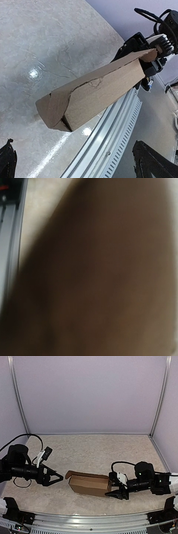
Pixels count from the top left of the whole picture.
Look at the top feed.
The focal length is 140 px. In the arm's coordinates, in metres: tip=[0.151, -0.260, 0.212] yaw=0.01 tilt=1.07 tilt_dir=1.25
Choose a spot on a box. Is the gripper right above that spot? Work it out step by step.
Box: pixel (100, 91)
Where the gripper would land: (21, 152)
Gap right in the image: about 0.058 m
Gap up in the image: about 0.075 m
Image right, in the arm's axes = (cos(yaw), sin(yaw)) = (cos(0.01), sin(0.01)) = (1.000, 0.010)
Image up, in the arm's axes = (-sin(yaw), cos(yaw)) = (-0.010, 1.000)
Move = gap right * image right + gap up * image up = 0.058 * (1.000, 0.010) + 0.075 * (-0.010, 1.000) = (0.057, 0.076) m
New position = tip + move = (0.151, -0.260) + (0.057, 0.076) = (0.208, -0.184) m
Length of the move = sqrt(0.057^2 + 0.076^2) = 0.095 m
Lined up (within 0.02 m)? 0.095 >= 0.02, so no
